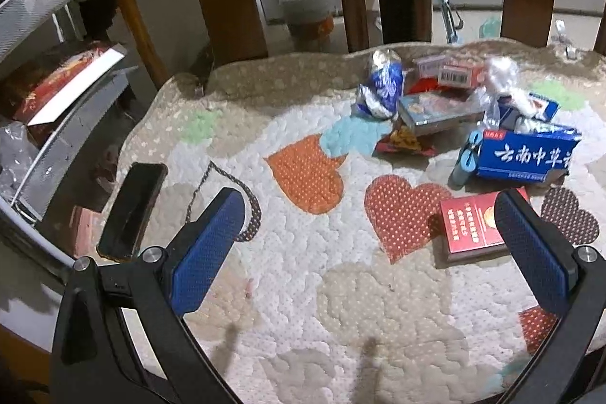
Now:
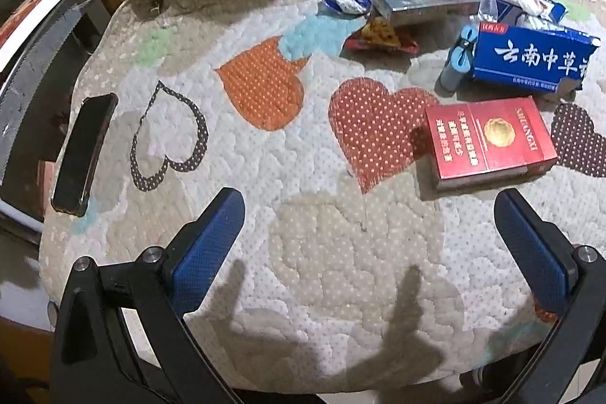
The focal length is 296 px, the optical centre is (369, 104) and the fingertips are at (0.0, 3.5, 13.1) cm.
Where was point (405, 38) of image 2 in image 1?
[425, 143]
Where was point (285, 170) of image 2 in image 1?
[330, 245]
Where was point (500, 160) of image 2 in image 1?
[496, 238]
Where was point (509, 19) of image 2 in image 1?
[509, 121]
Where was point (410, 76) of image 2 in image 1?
[429, 173]
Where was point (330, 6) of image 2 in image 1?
[361, 110]
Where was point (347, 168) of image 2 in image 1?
[379, 245]
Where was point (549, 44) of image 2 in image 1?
[538, 144]
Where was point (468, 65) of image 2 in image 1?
[474, 165]
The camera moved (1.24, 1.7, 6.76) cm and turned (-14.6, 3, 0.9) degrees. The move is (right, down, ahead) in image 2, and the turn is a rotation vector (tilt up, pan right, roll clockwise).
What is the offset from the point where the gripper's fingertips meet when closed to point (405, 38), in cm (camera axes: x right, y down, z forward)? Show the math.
In image 1: (425, 143)
Lens distortion: too large to triangulate
Depth ≈ 24.5 cm
Right of the camera ≈ 3.1 cm
Down from the camera ≈ -5.6 cm
From the fingertips = (right, down, depth) − fingertips = (3.1, -5.6, 24.5) − (0.0, 3.5, 13.1) = (3.1, -9.1, 11.4) cm
Between the fingers? no
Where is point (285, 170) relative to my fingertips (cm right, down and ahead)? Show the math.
In image 1: (330, 245)
Lens distortion: large, but it has little effect on this depth
With the camera's turn undone = (330, 245) rotated by (14.6, -3, -0.9) degrees = (319, 162)
Disparity in x = 319 − 285 = 34 px
Pixels from centre = 319 − 369 = -50 px
Depth = (focal length × move right − pixels from centre × move ahead) / disparity = (296 × 1.24 − (-50) × 6.76) / 34 = (367.04 − (-338)) / 34 = 705.04 / 34 = 20.7 cm
Right of the camera ≈ -6.1 cm
Down from the camera ≈ 4.8 cm
From the fingertips = (right, down, depth) − fingertips = (-6.1, 4.8, 20.7) − (0.0, 3.5, 13.1) = (-6.1, 1.3, 7.6) cm
Between the fingers? no
